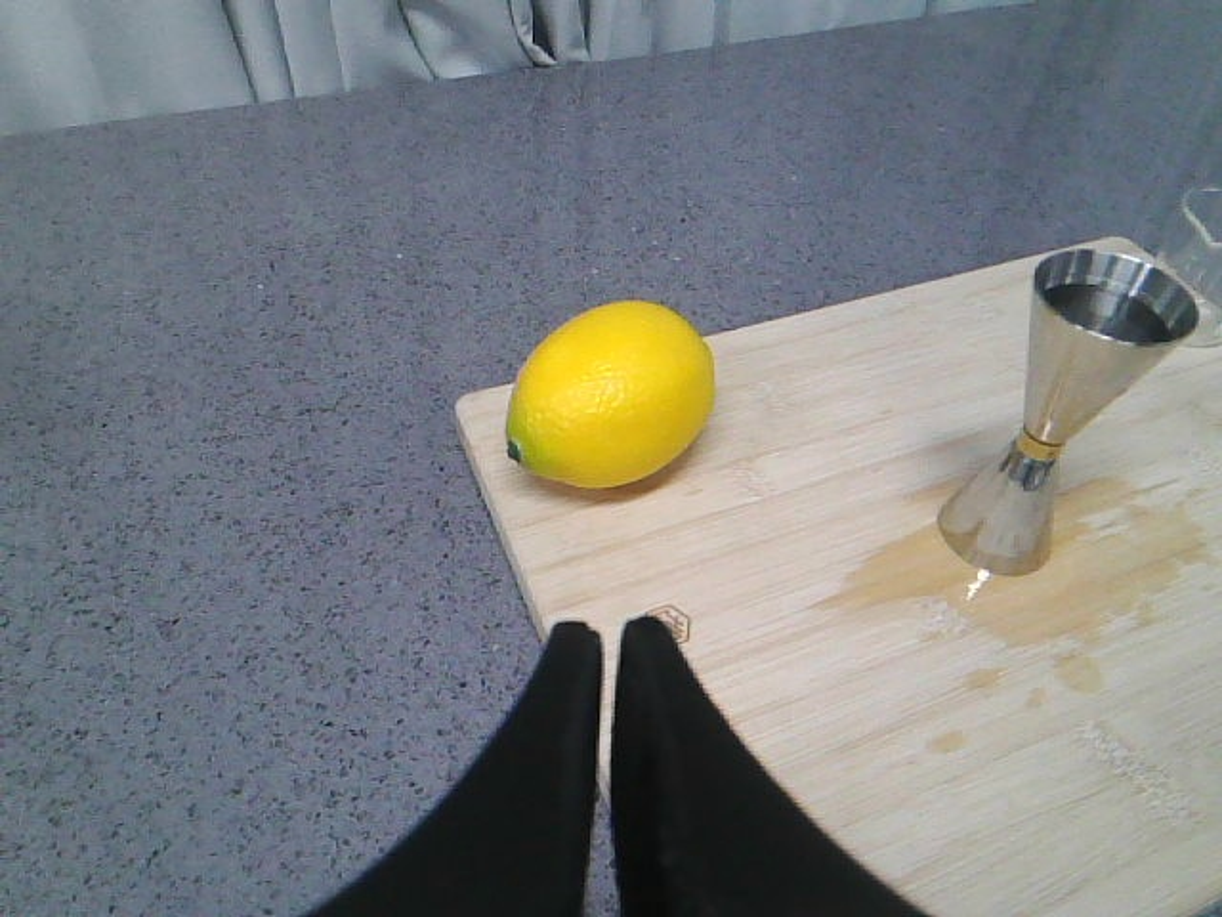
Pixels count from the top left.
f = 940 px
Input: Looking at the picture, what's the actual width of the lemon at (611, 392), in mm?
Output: 76mm.
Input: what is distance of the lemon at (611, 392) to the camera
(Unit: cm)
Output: 33.2cm.
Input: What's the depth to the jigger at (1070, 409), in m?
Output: 0.300m.
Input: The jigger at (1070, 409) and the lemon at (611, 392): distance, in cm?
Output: 14.8cm.
